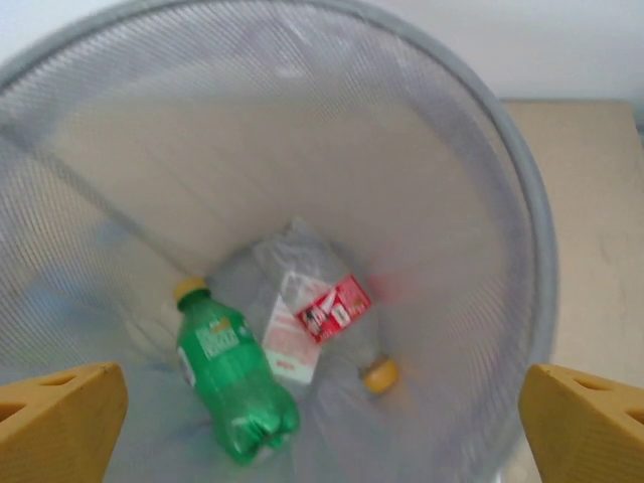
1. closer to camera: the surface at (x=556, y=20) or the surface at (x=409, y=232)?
surface at (x=409, y=232)
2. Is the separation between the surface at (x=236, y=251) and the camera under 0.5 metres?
yep
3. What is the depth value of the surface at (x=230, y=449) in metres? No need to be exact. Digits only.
0.28
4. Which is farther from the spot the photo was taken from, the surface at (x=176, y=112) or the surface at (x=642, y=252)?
surface at (x=642, y=252)
